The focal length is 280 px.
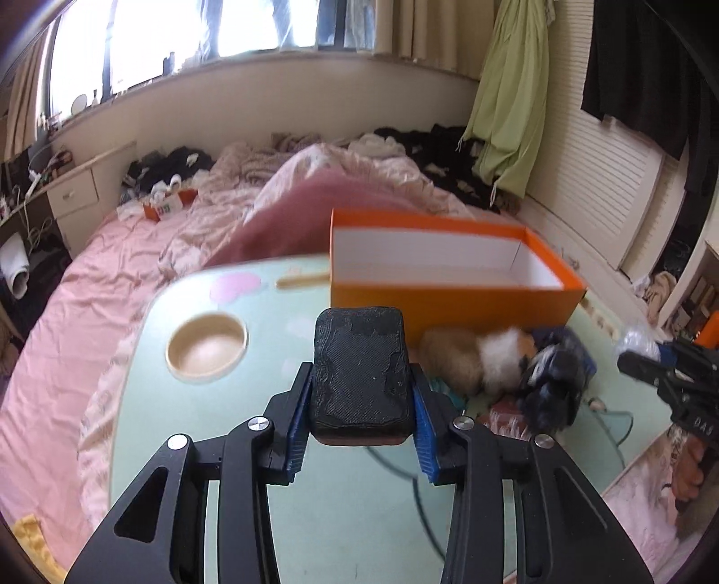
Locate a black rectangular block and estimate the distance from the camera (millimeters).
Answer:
(360, 342), 112 millimeters

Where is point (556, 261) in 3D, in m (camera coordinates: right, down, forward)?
(0.218, -0.042, 0.243)

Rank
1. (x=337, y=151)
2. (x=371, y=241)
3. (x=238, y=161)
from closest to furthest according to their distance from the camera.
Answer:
(x=371, y=241), (x=337, y=151), (x=238, y=161)

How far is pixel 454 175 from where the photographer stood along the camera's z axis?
115.8cm

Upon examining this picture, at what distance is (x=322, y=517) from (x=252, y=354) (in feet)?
0.45

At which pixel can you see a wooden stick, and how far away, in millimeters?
(300,279), 290 millimeters

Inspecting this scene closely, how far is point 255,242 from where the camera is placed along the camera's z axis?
1.081ft

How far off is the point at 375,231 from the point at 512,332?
167mm

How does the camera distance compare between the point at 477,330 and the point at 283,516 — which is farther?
the point at 477,330

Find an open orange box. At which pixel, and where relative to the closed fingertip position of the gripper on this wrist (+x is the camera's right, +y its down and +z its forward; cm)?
(450, 297), offset (6.3, -3.6, 5.0)

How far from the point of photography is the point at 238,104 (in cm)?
97.6

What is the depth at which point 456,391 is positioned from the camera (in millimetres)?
175

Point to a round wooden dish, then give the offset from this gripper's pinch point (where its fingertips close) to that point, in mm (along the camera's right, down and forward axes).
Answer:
[206, 348], offset (-133, 8, 83)

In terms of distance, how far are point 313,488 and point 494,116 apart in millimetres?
1212

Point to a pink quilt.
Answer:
(89,292)

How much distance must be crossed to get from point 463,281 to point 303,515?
27.5 cm

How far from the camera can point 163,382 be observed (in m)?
0.18

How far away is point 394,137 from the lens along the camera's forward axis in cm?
114.7

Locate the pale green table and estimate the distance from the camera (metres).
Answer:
[341,494], 0.132 metres

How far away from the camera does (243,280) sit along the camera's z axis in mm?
285

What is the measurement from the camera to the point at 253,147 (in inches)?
43.61

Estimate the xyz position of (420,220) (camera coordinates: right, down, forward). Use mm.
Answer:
(67, -84, 280)
